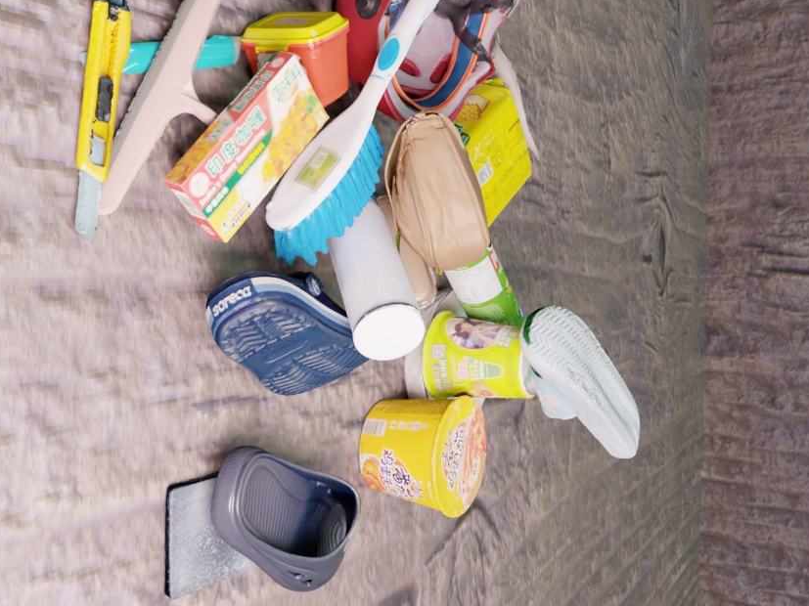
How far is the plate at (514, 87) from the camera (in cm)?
128.6
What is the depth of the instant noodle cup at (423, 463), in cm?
105.5
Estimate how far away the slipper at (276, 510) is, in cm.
86.6
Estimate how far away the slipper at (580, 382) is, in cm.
105.5
